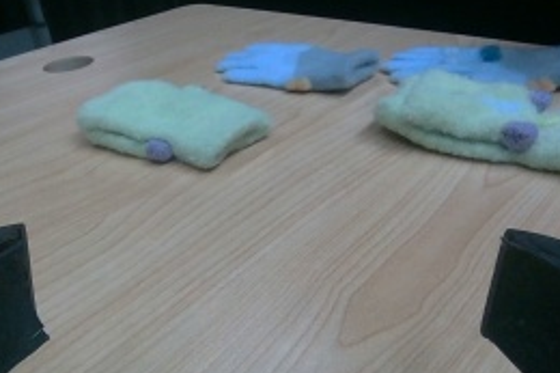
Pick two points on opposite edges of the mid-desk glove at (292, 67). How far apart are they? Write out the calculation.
Physical span ≈ 12.8 cm
Edge pixels: (216, 67), (375, 67)
Span in pixels = 375 - 216 = 159 px
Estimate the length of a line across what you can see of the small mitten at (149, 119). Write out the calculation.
Physical span ≈ 11.5 cm
Edge pixels: (81, 108), (262, 138)
Span in pixels = sqrt((262 - 81)^2 + (138 - 108)^2) = 183 px
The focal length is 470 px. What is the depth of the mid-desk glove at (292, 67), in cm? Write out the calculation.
Distance = focal length * physical span / span in pixels = 470 * 12.8 / 159 = 37.8 cm
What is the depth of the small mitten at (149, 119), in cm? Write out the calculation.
Distance = focal length * physical span / span in pixels = 470 * 11.5 / 183 = 29.5 cm
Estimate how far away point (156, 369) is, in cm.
15.8
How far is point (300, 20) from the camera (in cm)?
51.9
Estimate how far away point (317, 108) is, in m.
0.320
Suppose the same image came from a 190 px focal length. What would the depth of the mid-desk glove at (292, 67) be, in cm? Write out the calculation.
Distance = focal length * physical span / span in pixels = 190 * 12.8 / 159 = 15.3 cm
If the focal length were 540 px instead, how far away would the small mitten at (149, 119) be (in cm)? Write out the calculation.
Distance = focal length * physical span / span in pixels = 540 * 11.5 / 183 = 33.9 cm
